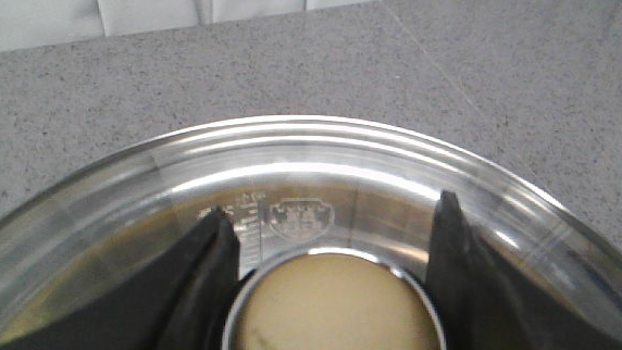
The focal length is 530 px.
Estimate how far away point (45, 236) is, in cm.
17.5
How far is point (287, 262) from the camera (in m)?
0.106
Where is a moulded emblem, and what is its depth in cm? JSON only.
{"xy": [298, 220], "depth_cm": 21.8}
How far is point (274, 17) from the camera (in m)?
0.526
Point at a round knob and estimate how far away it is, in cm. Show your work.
Position in the image: (338, 338)
Edges: (224, 333), (444, 333)
Apparent span = 444 - 224 = 220 px
Actual span ≈ 4.0 cm
Depth = focal length × actual span / apparent span = 530 × 4.0 / 220 = 9.6 cm
